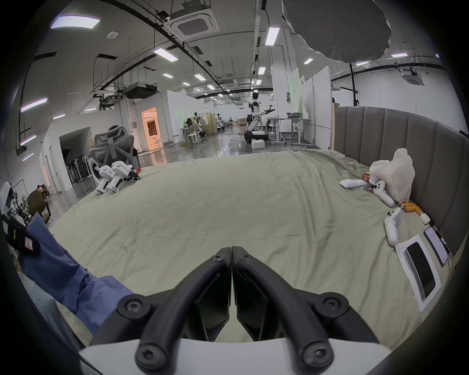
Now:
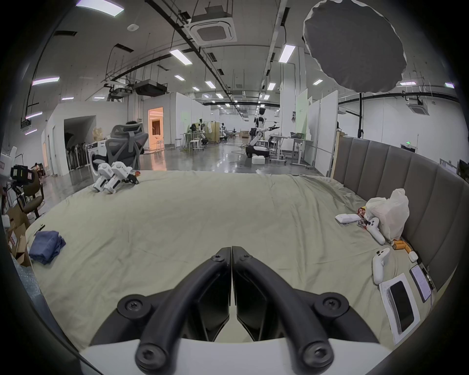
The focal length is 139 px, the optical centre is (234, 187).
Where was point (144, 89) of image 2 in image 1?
[134, 92]
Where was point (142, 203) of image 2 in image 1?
[144, 195]
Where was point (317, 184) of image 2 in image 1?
[318, 156]
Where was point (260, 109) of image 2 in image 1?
[253, 94]
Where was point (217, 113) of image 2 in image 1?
[211, 105]
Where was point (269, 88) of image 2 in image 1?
[260, 73]
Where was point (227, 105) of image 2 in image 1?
[220, 95]
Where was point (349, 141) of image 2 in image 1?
[345, 111]
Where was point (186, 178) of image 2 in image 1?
[186, 166]
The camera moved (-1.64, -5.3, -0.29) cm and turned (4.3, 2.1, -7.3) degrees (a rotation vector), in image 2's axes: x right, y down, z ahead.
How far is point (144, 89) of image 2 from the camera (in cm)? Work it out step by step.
Same point in image 1: (134, 92)
Lens distortion: too large to triangulate
Estimated depth ~ 447.7 cm
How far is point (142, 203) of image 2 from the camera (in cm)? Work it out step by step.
Same point in image 1: (144, 195)
Lens distortion: too large to triangulate
Estimated depth ~ 54.4 cm
